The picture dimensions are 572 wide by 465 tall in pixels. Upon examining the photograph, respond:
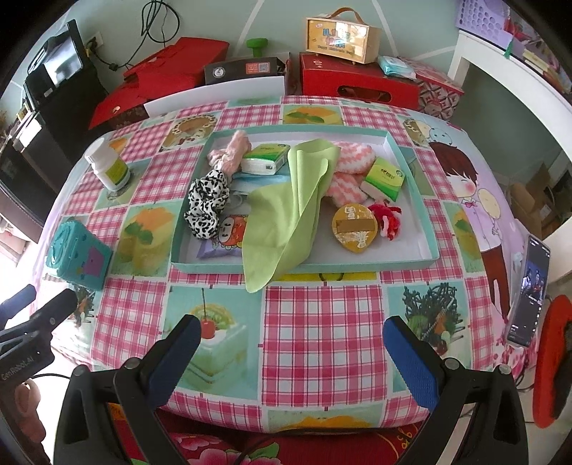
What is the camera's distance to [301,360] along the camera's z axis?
7.51 inches

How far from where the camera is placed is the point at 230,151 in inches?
9.32

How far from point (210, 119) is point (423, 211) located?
0.420 metres

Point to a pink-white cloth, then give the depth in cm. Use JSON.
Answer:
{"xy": [352, 167], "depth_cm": 24.0}

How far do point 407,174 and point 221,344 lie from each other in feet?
1.019

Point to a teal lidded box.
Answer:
[78, 258]

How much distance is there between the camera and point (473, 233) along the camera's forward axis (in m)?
0.237

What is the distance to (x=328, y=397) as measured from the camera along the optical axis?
0.173m

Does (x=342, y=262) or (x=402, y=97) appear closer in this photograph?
(x=342, y=262)

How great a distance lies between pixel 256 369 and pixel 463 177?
0.432 meters

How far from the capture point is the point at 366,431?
0.509ft

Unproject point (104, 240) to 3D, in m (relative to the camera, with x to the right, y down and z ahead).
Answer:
(-0.304, -0.019, 0.265)

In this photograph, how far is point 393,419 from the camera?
0.157m

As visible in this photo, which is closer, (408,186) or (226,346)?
(226,346)

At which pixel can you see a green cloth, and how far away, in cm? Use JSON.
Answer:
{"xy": [289, 211], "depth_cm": 22.8}

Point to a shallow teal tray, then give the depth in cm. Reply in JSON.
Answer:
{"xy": [304, 267], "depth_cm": 20.8}

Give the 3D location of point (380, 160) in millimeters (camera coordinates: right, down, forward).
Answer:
(122, -125, 262)

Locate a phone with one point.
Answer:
(528, 290)

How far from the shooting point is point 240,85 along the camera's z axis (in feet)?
1.343

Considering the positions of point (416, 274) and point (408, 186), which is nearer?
point (416, 274)

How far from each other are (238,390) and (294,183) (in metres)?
0.211

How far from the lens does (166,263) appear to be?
0.243m

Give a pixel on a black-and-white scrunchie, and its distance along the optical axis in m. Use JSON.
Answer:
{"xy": [207, 204], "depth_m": 0.214}
